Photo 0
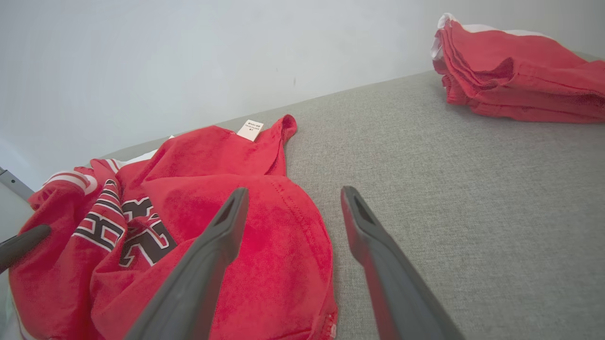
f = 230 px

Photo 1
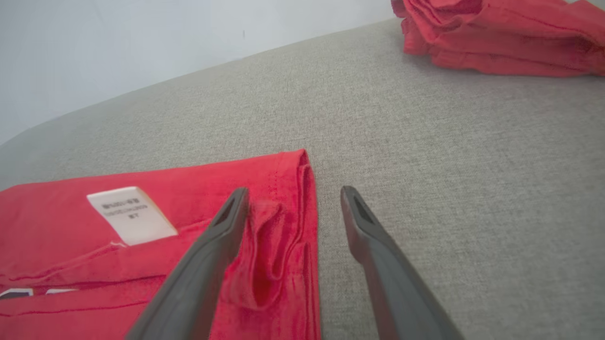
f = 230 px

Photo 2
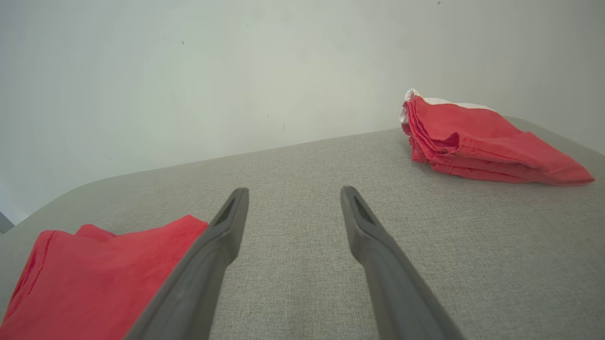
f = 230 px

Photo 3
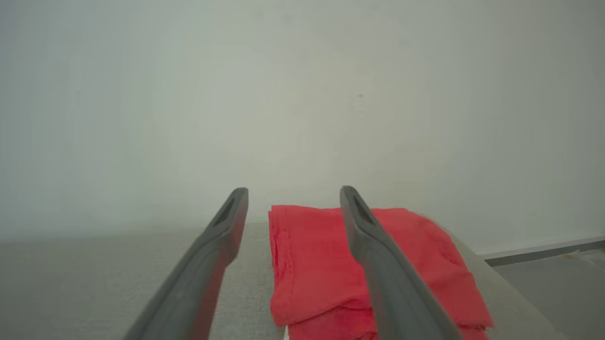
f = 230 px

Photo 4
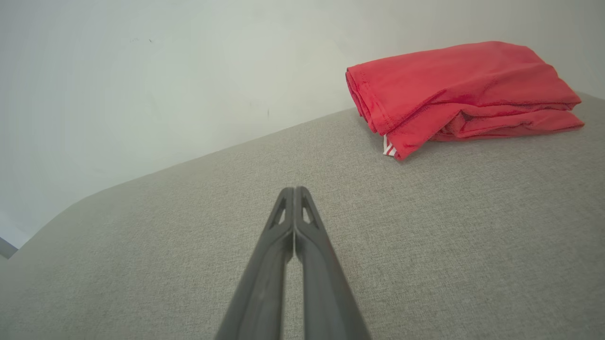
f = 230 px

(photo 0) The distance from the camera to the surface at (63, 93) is 65.0 cm.
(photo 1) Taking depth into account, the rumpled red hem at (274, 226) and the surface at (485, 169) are 11.4 cm apart.
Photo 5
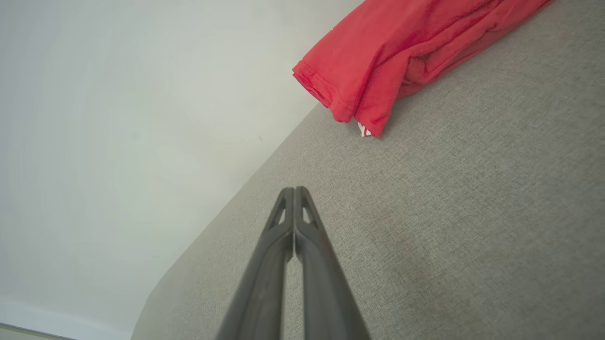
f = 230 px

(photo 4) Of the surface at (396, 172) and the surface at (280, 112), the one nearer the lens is the surface at (396, 172).
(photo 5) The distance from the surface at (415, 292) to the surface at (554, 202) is 9.0 cm.
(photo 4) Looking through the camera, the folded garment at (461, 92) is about 22.0 cm away.
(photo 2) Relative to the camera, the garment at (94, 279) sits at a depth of 19.2 cm.
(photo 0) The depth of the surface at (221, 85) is 58.5 cm.
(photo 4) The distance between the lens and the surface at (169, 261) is 24.0 cm.
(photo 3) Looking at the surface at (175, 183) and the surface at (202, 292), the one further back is the surface at (175, 183).
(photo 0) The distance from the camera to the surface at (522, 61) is 16.6 cm.
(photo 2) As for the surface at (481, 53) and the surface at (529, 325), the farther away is the surface at (481, 53).
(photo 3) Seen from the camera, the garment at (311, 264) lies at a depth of 23.9 cm.
